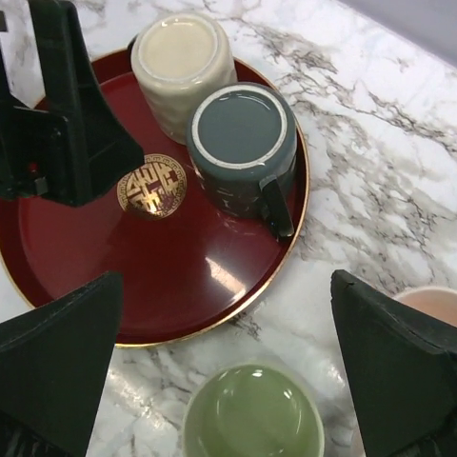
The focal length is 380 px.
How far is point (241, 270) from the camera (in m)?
0.336
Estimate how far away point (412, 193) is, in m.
0.343
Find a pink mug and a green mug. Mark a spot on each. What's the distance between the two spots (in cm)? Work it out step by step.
Pink mug: at (452, 314), depth ~ 23.9 cm
Green mug: at (252, 419), depth ~ 25.6 cm
Gap in the image plane ~ 14.9 cm
Depth gap = 25.6 - 23.9 = 1.7 cm
Total distance = sqrt(gap in the image plane**2 + depth gap**2) = sqrt(14.9**2 + 1.7**2) = 15.0 cm
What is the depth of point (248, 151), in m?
0.271
